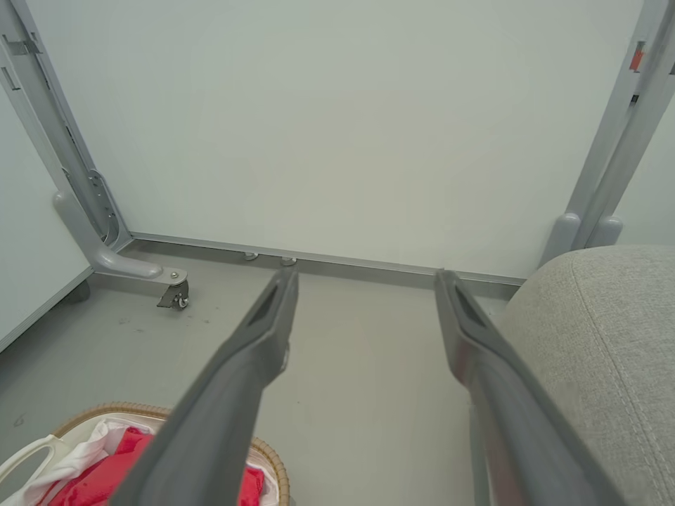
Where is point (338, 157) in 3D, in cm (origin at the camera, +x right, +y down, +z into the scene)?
(0.3, -17.1, 61.8)

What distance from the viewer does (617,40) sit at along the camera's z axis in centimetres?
42.4

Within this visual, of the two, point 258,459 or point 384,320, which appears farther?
point 384,320

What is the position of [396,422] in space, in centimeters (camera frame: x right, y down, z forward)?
(9.5, 26.8, 54.0)

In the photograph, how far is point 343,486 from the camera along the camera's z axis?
47.1cm

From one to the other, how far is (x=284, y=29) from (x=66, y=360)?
710mm

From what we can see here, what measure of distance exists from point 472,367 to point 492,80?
1.752 ft

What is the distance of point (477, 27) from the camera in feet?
1.50

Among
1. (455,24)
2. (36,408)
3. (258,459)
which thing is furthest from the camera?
(36,408)

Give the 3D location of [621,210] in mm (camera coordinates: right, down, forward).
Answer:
(484, -72, 552)

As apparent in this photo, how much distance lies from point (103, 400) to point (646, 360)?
2.431 ft

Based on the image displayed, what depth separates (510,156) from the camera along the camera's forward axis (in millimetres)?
545

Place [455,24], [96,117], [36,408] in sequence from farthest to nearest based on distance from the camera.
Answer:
[96,117], [36,408], [455,24]

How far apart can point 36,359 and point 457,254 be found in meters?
0.84

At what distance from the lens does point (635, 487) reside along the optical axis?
18.6 centimetres

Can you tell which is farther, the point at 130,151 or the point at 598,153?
the point at 130,151

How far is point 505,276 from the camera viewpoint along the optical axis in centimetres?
68.4

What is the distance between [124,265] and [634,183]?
0.96 metres

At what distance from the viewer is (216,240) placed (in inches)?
32.00

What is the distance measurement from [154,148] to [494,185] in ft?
2.15

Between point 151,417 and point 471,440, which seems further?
point 471,440

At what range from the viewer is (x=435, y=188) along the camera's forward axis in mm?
608

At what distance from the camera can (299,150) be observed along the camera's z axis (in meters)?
0.63
